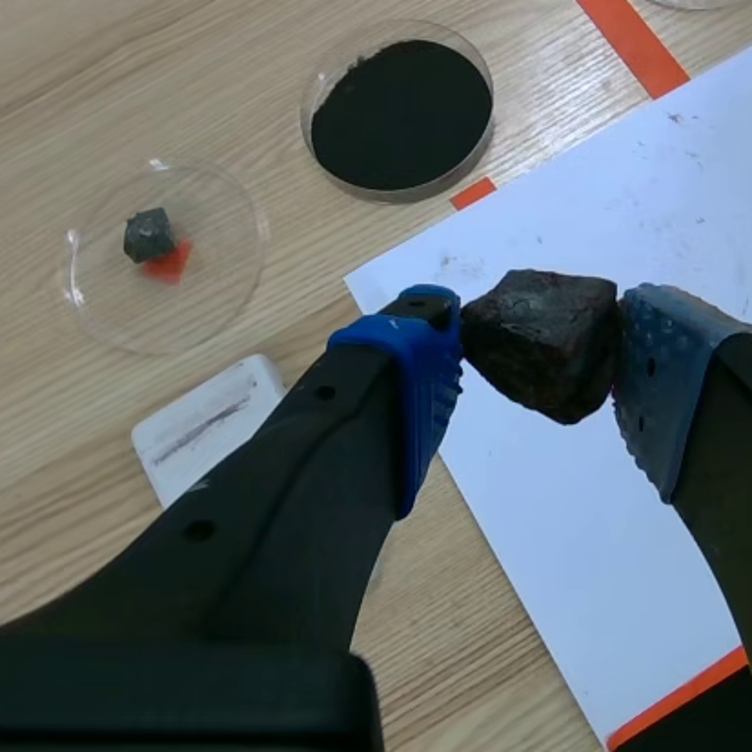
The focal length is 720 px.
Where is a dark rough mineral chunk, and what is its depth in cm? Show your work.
Position in the image: (541, 334)
Endpoints: (461, 335), (617, 355)
Size in pixels = √((617 - 461)² + (355 - 335)²) = 157 px
Physical size ≈ 3.1 cm
Distance from the camera = focal length × physical size / size in pixels = 720 × 3.1 / 157 = 14.2 cm
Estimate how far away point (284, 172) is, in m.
0.328
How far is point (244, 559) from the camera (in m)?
0.074
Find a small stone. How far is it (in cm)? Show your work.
Position in the image: (150, 241)
Endpoints: (123, 243), (172, 227)
Size in pixels = √((172 - 123)² + (243 - 227)²) = 52 px
Physical size ≈ 2.1 cm
Distance from the camera = focal length × physical size / size in pixels = 720 × 2.1 / 52 = 29.1 cm
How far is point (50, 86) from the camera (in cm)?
35.6
